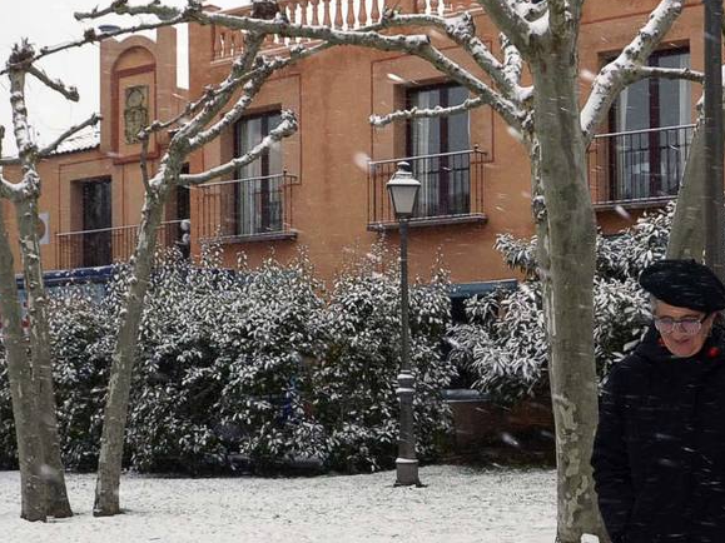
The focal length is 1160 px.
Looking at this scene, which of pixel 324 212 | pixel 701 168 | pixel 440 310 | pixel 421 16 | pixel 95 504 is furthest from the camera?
pixel 324 212

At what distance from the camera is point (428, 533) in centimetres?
992

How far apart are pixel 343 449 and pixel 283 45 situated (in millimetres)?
8478

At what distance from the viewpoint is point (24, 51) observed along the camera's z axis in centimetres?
1186

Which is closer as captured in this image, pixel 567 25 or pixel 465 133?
pixel 567 25

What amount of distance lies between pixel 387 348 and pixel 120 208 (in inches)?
400

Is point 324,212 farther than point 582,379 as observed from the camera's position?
Yes

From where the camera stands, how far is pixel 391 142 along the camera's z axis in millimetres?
20125

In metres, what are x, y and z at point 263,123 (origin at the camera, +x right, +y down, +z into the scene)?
(-1.78, -2.72, 22.36)

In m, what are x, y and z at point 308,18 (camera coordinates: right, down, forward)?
(-0.86, -4.27, 20.52)

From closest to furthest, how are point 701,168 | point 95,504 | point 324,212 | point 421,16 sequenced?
point 701,168
point 421,16
point 95,504
point 324,212

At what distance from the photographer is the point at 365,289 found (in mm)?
16664

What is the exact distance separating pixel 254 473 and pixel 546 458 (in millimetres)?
4110

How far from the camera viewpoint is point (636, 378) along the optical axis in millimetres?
2926

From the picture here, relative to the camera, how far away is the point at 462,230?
18.9 m

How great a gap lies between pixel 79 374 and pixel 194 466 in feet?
8.26

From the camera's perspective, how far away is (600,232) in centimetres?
1762

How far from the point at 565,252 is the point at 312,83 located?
13339 millimetres

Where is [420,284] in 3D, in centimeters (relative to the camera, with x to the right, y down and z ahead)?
(88, 20, 1767)

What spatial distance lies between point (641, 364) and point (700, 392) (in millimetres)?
172

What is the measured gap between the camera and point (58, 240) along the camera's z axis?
2642 centimetres

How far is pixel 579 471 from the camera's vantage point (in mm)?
8270
